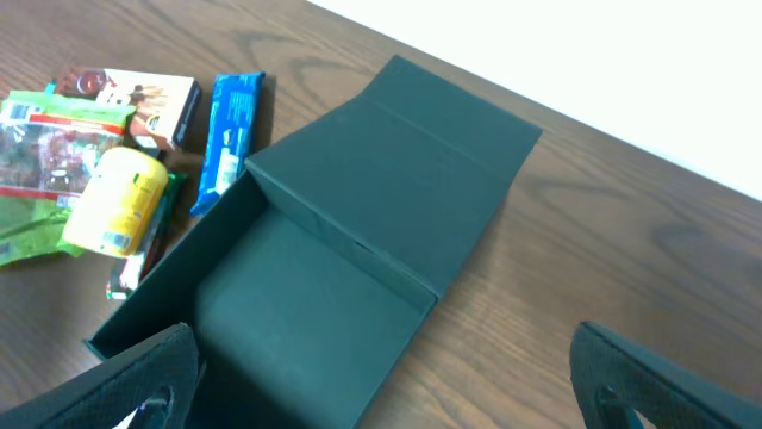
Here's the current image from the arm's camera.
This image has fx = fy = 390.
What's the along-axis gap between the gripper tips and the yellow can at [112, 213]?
225 mm

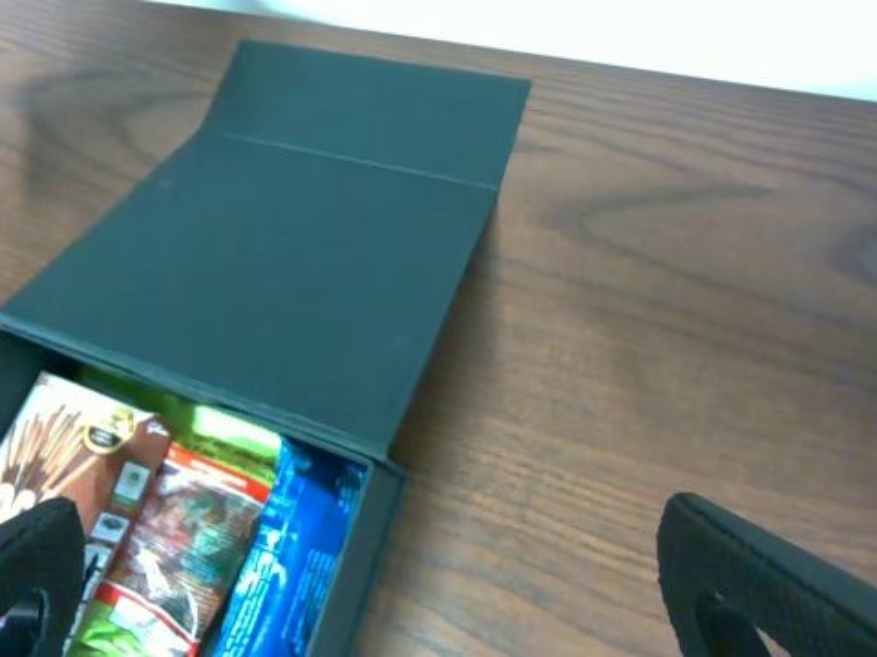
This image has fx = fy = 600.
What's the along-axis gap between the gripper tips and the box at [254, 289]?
197 mm

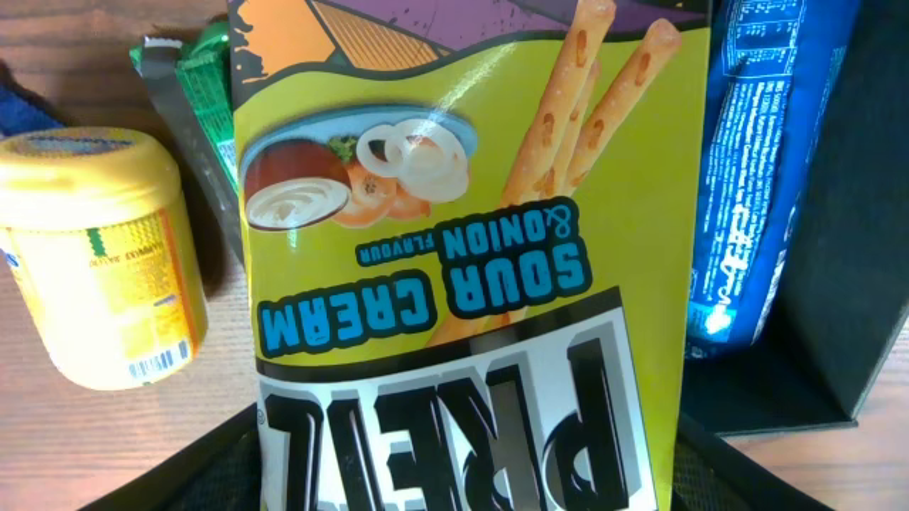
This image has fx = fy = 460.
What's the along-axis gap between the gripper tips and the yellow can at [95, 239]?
67 mm

